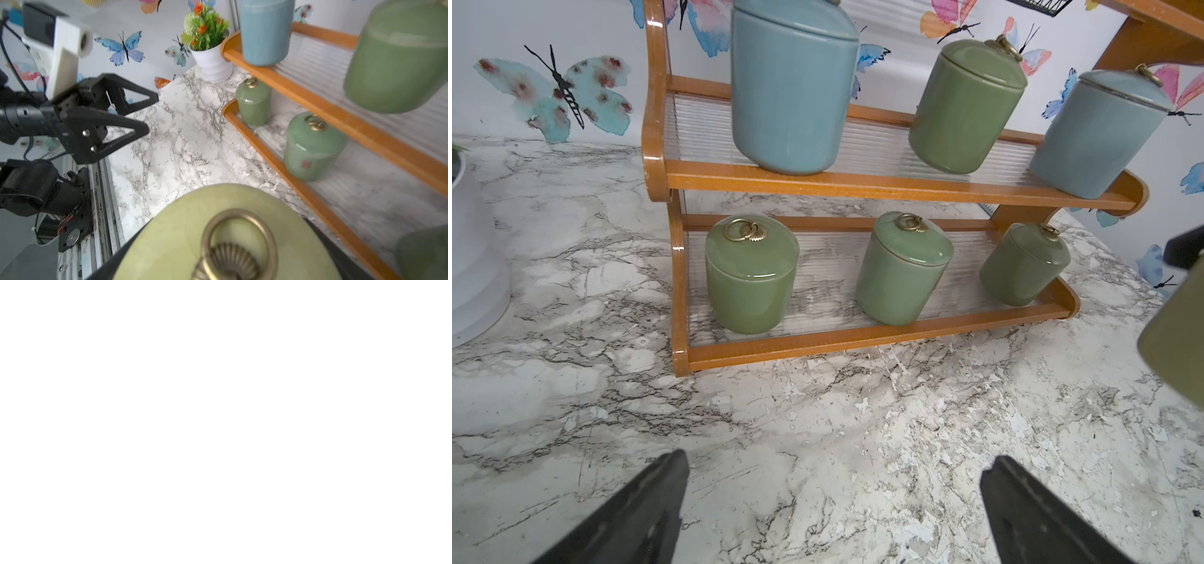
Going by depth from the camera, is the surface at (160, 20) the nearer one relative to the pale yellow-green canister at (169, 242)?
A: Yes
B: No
B

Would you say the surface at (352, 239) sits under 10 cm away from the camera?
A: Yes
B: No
B

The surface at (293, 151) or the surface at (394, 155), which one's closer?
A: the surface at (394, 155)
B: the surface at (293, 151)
A

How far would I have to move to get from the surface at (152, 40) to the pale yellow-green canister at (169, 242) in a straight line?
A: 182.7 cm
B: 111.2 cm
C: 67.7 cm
C

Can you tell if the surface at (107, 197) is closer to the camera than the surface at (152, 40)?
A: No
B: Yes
B

